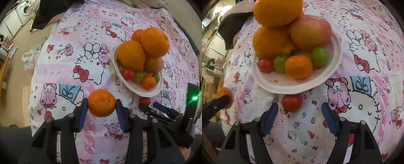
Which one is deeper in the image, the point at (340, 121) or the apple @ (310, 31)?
the apple @ (310, 31)
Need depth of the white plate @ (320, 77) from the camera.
approx. 4.4in
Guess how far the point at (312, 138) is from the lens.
approx. 4.2in
